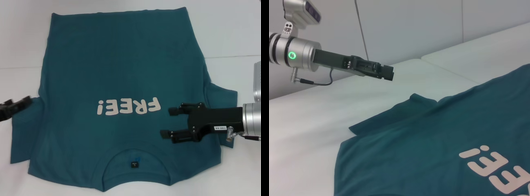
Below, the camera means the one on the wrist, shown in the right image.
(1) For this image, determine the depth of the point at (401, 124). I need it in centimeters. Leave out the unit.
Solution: 50.3
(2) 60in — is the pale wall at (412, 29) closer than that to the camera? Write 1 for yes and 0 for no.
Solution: 1
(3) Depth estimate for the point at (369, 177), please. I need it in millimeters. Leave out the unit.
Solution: 384
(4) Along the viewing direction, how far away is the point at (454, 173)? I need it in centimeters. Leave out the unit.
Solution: 36.4
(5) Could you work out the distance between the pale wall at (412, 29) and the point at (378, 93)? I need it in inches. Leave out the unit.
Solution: 12.5
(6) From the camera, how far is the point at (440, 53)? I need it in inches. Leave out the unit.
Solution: 35.0
